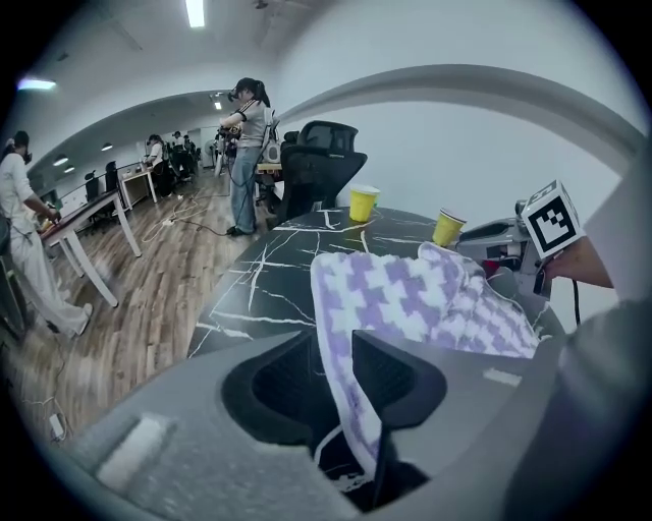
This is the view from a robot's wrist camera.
I need to know which of point column 287, row 386 and point column 223, row 194 is farther from the camera. Answer: point column 223, row 194
When you look at this picture and think about how far things are from the camera, which would you say is nearer, point column 189, row 276 or point column 346, row 252? Answer: point column 346, row 252
How far into the scene is point column 265, row 159, counting from the camera? Answer: approx. 1221 mm
depth from camera for point column 265, row 220 Answer: approx. 1897 mm
Any idea how far point column 223, row 194 is from point column 265, row 159? Answer: approx. 2140 mm
